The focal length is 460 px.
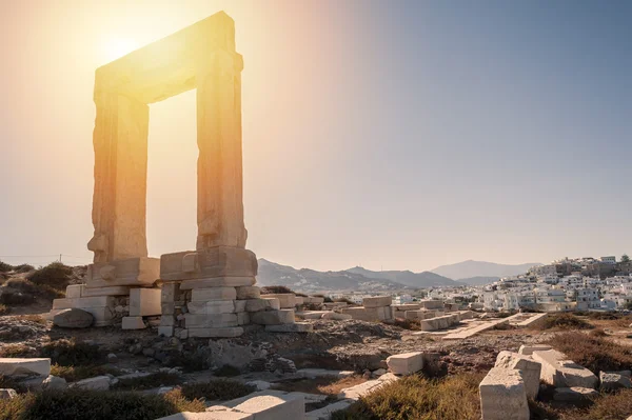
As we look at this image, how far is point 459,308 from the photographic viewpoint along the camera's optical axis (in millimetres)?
28141

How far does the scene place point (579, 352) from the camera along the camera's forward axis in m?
7.65

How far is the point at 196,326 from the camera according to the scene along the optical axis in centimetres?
1036

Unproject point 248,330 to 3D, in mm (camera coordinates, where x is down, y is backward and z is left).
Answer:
(2692, -10359, 1523)

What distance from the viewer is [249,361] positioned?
30.0 feet

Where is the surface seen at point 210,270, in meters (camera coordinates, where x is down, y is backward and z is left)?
(1.38, -10.63, 2.44)

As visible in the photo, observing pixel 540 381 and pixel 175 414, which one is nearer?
pixel 175 414

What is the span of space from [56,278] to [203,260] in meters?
15.9

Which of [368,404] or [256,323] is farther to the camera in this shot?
[256,323]

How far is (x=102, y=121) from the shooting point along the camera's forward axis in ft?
44.6

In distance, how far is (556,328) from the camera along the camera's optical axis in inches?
588

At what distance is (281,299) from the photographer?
50.7 feet

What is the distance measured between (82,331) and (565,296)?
58.6 meters

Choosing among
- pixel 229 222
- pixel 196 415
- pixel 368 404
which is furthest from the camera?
pixel 229 222

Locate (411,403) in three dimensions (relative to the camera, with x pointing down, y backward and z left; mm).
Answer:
(2282, -5441, -1123)

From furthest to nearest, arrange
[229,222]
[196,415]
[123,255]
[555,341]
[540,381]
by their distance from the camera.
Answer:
[123,255]
[229,222]
[555,341]
[540,381]
[196,415]

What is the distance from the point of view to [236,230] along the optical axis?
36.8ft

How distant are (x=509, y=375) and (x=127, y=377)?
6190 mm

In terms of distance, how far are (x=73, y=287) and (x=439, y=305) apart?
1744 centimetres

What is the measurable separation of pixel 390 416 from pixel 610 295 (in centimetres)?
6032

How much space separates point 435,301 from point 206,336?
16198mm

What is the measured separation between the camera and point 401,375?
24.1 ft

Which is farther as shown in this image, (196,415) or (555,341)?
(555,341)
